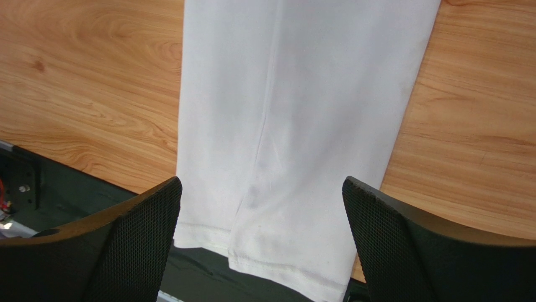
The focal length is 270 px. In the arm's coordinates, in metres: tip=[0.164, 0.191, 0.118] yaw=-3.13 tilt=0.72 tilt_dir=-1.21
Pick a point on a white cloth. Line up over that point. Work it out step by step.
White cloth: at (300, 67)
Where the gripper would land: (298, 145)
Error right in the image ≈ 0.001 m
Error up in the image ≈ 0.069 m
Image right, in the arm's axes = (cos(yaw), sin(yaw)) = (cos(-3.13), sin(-3.13)) = (-1.000, -0.012)
Image up, in the arm's axes = (-sin(yaw), cos(yaw)) = (0.012, -1.000)
Move = error right × image right + error up × image up = 0.001 × (-1.000, -0.012) + 0.069 × (0.012, -1.000) = (0.000, -0.069) m
New position = tip + move = (0.164, 0.191) + (0.000, -0.069) = (0.164, 0.122) m
Distance to move = √(0.000² + (-0.069)²) = 0.069 m
Lined up to begin with (within 0.02 m)? 0.069 ≥ 0.02, so no
